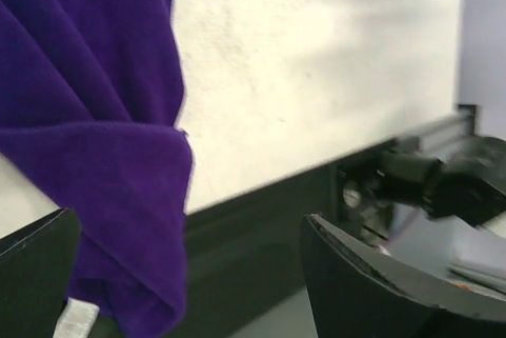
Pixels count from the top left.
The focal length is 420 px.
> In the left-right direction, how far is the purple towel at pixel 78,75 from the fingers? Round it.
7 cm to the left
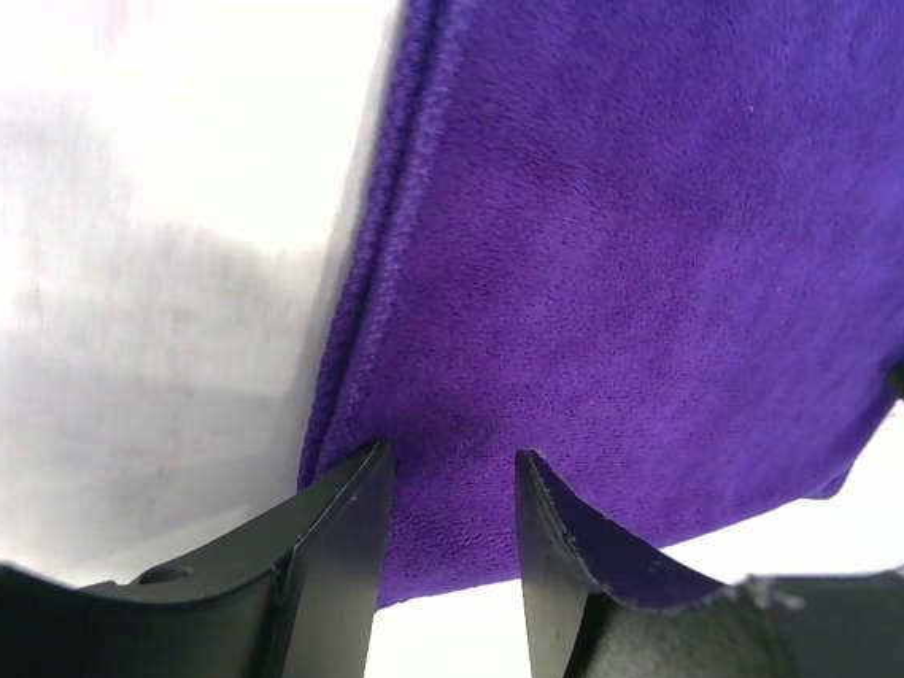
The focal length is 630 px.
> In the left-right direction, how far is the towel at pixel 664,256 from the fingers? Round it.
6 cm to the right
